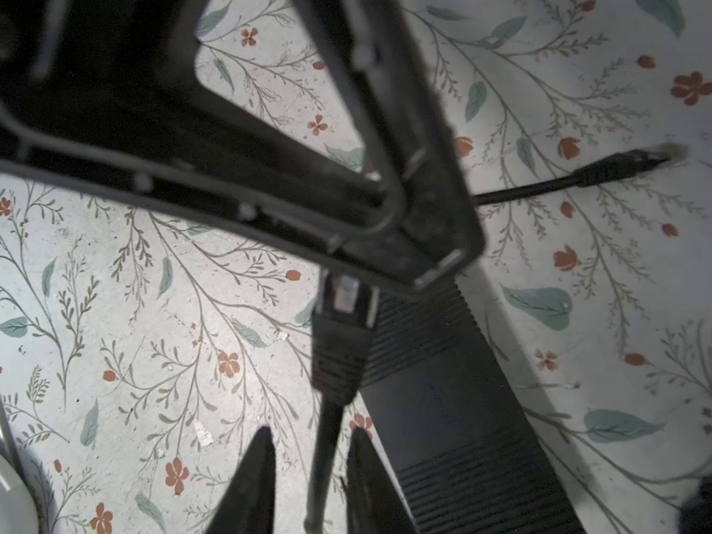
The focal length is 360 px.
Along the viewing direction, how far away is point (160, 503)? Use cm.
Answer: It's 22.1 cm away.
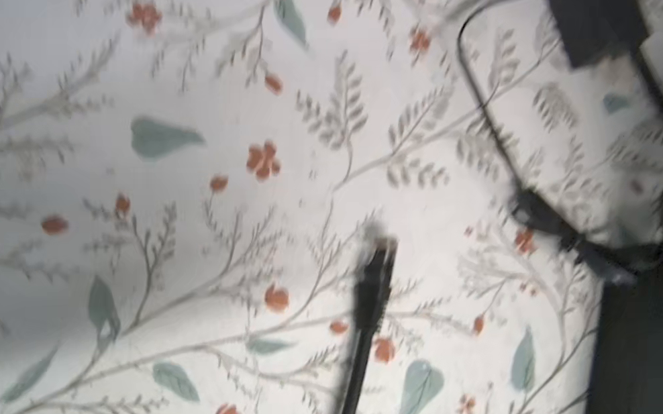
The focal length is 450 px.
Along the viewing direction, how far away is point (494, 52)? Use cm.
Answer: It's 27.0 cm away.
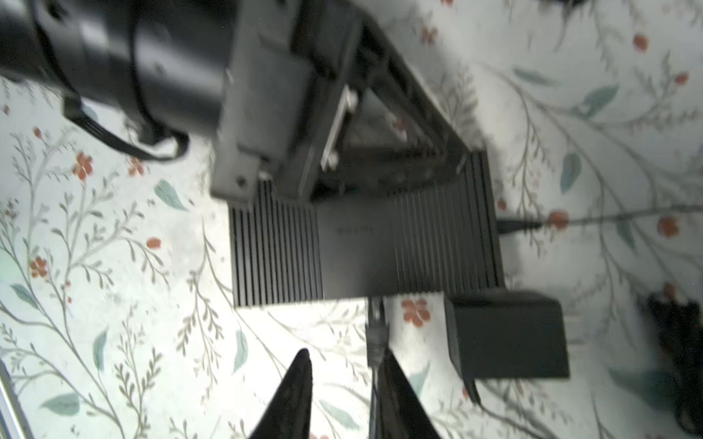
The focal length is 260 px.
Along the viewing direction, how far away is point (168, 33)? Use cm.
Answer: It's 8.0 cm away.
